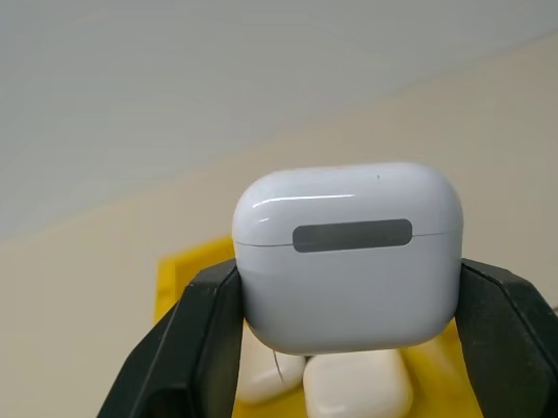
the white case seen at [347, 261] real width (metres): 0.05
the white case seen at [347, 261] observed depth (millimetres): 85
